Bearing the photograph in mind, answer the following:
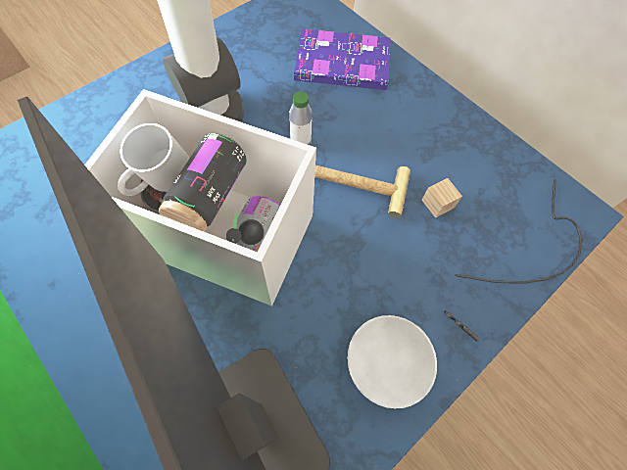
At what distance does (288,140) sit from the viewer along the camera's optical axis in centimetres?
61.7

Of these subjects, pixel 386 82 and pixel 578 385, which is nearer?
pixel 386 82

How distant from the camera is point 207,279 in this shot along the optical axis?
2.436ft

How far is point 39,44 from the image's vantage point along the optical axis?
204.7cm

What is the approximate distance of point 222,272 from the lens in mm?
656

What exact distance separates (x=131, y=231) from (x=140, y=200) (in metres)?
0.290

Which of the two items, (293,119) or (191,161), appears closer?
(191,161)

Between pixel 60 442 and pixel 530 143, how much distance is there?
1301mm

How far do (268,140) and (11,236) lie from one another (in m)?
0.552

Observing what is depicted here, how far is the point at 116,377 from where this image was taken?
672 millimetres

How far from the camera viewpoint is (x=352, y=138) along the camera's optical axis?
0.897 meters

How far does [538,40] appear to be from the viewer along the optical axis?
996mm

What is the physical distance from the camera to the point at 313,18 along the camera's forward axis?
106.1cm

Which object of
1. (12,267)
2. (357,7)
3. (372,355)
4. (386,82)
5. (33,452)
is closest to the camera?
(33,452)

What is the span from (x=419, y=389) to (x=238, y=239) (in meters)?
0.382

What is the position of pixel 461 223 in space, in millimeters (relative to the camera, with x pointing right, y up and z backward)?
(299, 23, -813)

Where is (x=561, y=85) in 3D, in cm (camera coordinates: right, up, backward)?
(62.6, 37.6, -101.8)

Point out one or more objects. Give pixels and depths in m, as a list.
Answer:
- ball [251,231]: 0.649 m
- mug [149,154]: 0.668 m
- bowl [392,361]: 0.691 m
